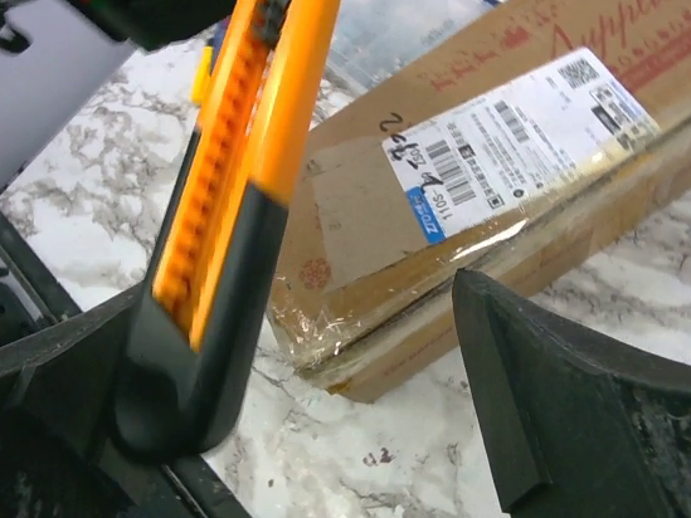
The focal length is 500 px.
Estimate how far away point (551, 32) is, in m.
0.293
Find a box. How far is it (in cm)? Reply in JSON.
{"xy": [359, 313], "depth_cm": 25.4}
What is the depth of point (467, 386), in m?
0.338
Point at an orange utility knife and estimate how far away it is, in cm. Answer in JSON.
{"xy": [196, 319], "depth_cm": 9.2}
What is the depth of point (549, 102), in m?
0.272
